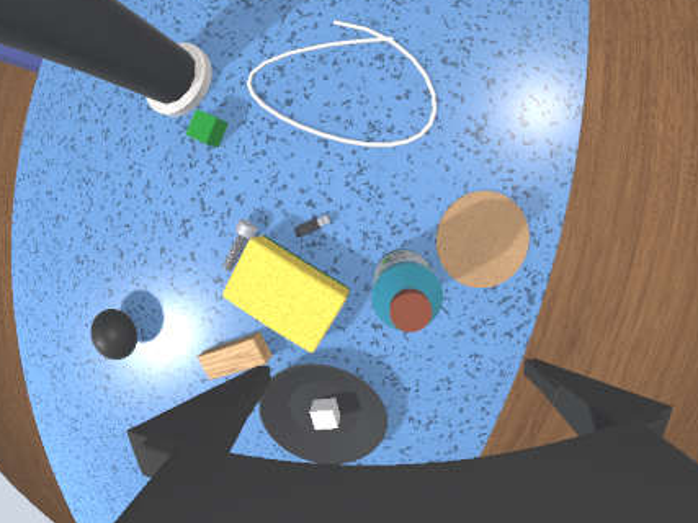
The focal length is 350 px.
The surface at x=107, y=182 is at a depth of 379 millimetres.
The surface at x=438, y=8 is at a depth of 300 millimetres.
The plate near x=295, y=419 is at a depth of 401 millimetres.
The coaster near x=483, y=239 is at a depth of 339 millimetres.
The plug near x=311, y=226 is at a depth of 347 millimetres.
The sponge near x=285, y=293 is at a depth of 335 millimetres.
